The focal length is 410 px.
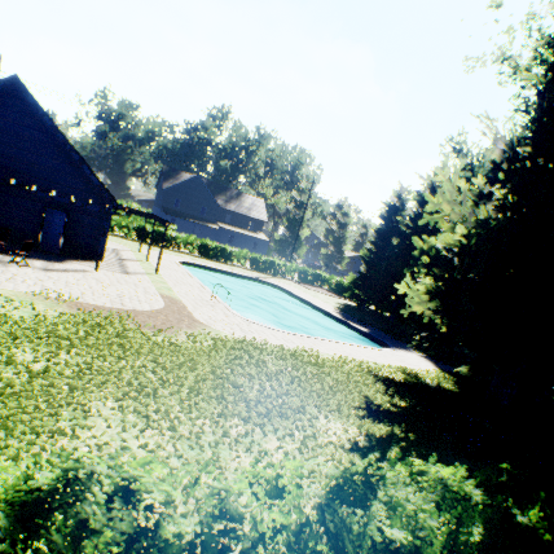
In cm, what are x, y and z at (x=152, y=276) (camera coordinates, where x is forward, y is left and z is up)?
(2429, 721, -4)

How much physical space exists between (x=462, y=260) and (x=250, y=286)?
27.1 metres

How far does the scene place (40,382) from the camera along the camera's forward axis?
317 inches

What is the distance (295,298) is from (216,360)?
23.8 metres

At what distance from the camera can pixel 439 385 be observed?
17.6 m

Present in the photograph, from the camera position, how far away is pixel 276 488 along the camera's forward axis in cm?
395

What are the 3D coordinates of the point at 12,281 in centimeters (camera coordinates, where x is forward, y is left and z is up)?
(1487, 932, -21)

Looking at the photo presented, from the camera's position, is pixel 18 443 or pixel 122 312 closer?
pixel 18 443

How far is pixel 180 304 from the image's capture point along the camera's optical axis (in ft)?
62.0

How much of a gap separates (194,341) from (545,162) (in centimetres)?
1429

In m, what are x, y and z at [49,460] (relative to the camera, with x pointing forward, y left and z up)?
(3.20, 1.82, -1.47)

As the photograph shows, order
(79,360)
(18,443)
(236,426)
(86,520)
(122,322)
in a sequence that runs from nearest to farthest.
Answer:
1. (86,520)
2. (18,443)
3. (236,426)
4. (79,360)
5. (122,322)

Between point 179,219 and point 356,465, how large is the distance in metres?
73.1

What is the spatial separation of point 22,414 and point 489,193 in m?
16.3

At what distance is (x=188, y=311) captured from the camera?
18056mm

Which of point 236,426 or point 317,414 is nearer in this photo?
point 236,426

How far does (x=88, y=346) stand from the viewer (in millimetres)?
10710

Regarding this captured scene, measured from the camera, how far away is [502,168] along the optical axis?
16423 millimetres

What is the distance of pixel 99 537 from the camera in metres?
3.62

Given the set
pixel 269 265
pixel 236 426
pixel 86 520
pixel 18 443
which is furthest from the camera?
pixel 269 265

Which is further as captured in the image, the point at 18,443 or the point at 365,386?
the point at 365,386

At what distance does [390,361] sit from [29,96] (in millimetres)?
21441

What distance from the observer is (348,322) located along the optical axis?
92.7 feet
